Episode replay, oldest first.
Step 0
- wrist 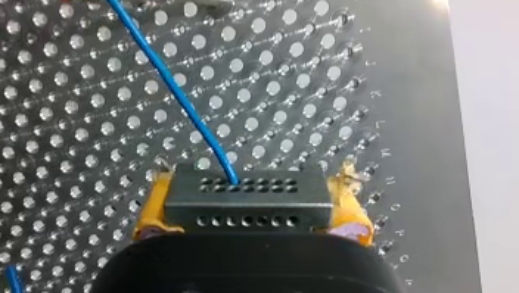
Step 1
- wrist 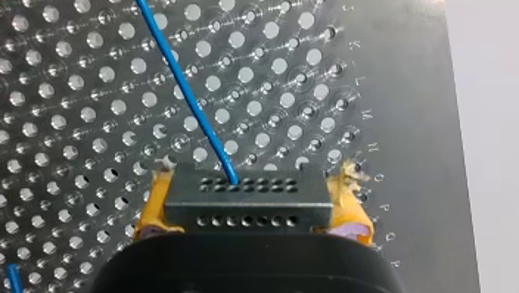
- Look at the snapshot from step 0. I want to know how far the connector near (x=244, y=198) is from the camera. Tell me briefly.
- The connector near (x=244, y=198) sits 11.8 cm from the camera.
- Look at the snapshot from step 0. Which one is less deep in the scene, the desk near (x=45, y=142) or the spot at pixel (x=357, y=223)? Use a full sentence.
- Of the two, the desk near (x=45, y=142) and the spot at pixel (x=357, y=223), the one nearest the camera is the spot at pixel (x=357, y=223).
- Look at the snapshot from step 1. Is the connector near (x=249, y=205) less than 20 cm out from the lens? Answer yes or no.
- yes
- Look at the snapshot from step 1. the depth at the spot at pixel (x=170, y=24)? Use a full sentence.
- The camera sees the spot at pixel (x=170, y=24) at a depth of 25.4 cm.
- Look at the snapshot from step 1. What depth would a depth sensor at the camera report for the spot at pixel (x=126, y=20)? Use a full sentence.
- From where the picture was taken, the spot at pixel (x=126, y=20) is about 25.4 cm away.
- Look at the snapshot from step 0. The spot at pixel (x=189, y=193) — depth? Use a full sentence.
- The spot at pixel (x=189, y=193) lies at roughly 12.0 cm from the camera.
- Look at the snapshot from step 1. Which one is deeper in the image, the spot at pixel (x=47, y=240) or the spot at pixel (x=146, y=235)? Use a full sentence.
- Looking at the spot at pixel (x=146, y=235) and the spot at pixel (x=47, y=240), the one further back is the spot at pixel (x=47, y=240).
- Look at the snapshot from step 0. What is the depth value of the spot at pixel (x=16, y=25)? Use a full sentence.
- The spot at pixel (x=16, y=25) has a depth from the camera of 29.7 cm.
